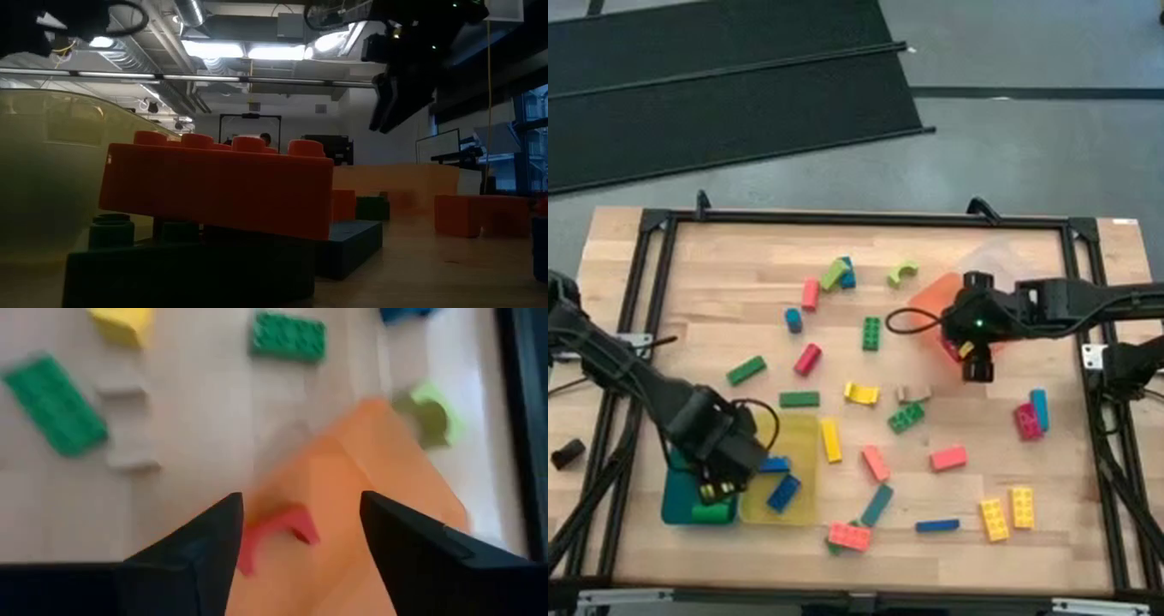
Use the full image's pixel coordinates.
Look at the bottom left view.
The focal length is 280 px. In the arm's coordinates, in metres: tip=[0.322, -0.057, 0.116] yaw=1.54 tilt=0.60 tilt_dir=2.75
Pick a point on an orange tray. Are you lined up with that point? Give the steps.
Orange tray: pixel (386, 462)
Spot straight below the gripper: (251, 512)
Error right in the picture: about 0.109 m
Error up in the picture: about 0.041 m
Picture right, in the arm's axes = (cos(yaw), sin(yaw)) = (cos(1.54), sin(1.54)) = (0.031, 1.000)
Picture up, in the arm's axes = (-sin(yaw), cos(yaw)) = (-1.000, 0.031)
Move = error right * picture right + error up * picture up = 0.109 * (0.031, 1.000) + 0.041 * (-1.000, 0.031) = (-0.038, 0.110) m
New position = tip + move = (0.322, -0.057) + (-0.038, 0.110) = (0.284, 0.053) m
Distance to move = sqrt((-0.038)^2 + 0.110^2) = 0.116 m
Lined up (within 0.02 m)? 0.116 >= 0.02, so no
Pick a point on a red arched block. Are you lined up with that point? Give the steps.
Red arched block: pixel (296, 519)
Spot straight below the gripper: (251, 512)
Error right in the picture: about 0.027 m
Error up in the picture: about -0.005 m
Picture right, in the arm's axes = (cos(yaw), sin(yaw)) = (cos(1.54), sin(1.54)) = (0.031, 1.000)
Picture up, in the arm's axes = (-sin(yaw), cos(yaw)) = (-1.000, 0.031)
Move = error right * picture right + error up * picture up = 0.027 * (0.031, 1.000) + (-0.005) * (-1.000, 0.031) = (0.006, 0.027) m
New position = tip + move = (0.322, -0.057) + (0.006, 0.027) = (0.328, -0.030) m
Distance to move = sqrt(0.006^2 + 0.027^2) = 0.028 m
Lined up (within 0.02 m)? 0.028 >= 0.02, so no
